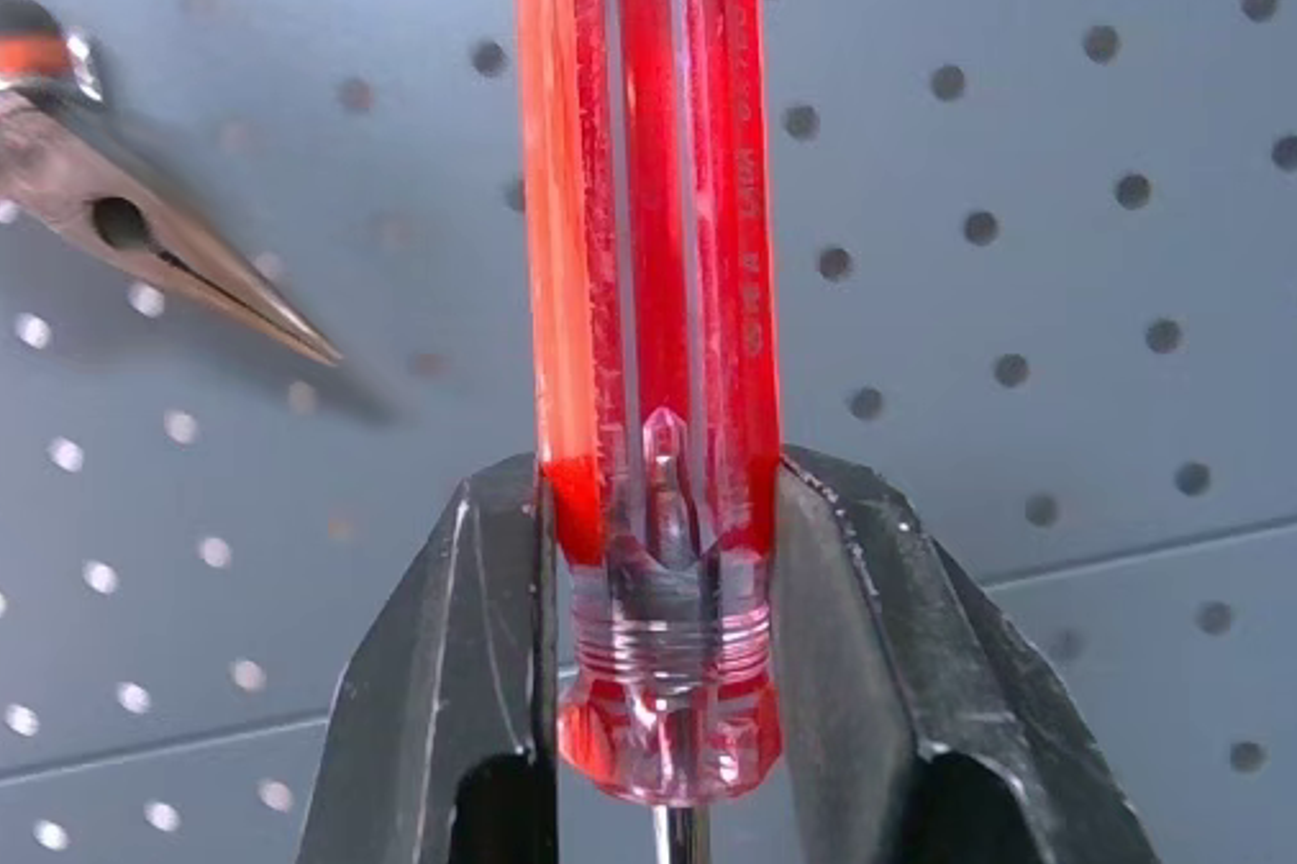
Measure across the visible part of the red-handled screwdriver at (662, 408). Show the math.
True span ≈ 2.4 cm
Opposite edges: (537, 415), (777, 402)
Apparent span = √((777 − 537)² + (415 − 402)²) = 240 px
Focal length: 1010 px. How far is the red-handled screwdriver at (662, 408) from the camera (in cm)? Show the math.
Depth = focal length × true span / apparent span = 1010 × 2.4 / 240 = 10.1 cm
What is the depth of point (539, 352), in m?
0.105
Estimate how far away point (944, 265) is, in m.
0.206
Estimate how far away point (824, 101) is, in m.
0.203
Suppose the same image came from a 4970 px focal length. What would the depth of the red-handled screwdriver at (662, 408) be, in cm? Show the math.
Depth = focal length × true span / apparent span = 4970 × 2.4 / 240 = 49.7 cm
